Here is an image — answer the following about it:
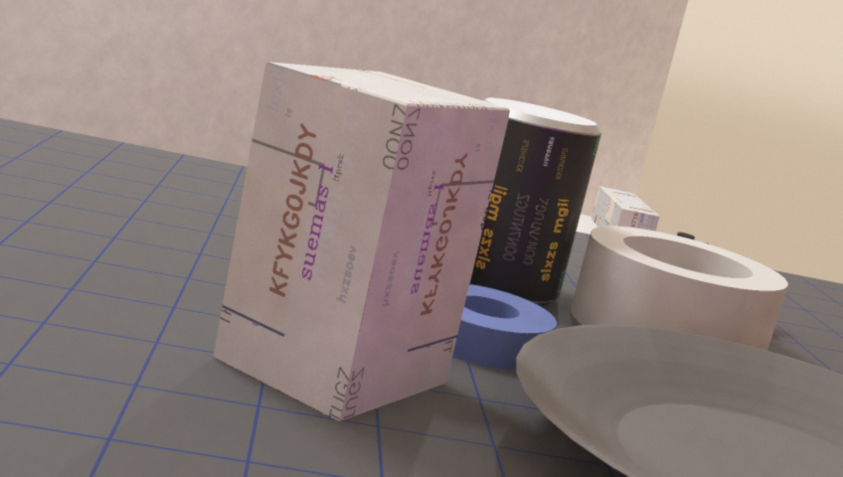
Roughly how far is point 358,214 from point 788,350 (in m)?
0.366

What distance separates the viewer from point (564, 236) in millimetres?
611

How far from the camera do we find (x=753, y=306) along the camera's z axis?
569mm

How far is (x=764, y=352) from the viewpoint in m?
0.541

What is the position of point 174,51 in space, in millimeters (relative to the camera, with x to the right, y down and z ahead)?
(-953, -723, 4079)

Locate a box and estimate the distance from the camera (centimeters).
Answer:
[356, 236], 39.4 centimeters

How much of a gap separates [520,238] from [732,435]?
0.176m

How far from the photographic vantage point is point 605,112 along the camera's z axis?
577.2 cm

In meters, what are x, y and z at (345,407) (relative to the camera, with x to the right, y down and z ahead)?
(-0.029, 0.065, 0.406)

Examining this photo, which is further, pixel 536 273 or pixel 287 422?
pixel 536 273

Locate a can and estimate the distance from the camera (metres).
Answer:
(535, 202), 0.595 metres

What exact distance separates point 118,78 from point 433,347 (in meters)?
3.762

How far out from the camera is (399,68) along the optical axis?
4787 millimetres

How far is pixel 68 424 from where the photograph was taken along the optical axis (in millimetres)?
358

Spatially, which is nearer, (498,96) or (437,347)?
(437,347)

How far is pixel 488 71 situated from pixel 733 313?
4.650m

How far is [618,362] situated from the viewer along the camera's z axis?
0.506 metres

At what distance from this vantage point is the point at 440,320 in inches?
17.59

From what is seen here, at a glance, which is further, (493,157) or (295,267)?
(493,157)
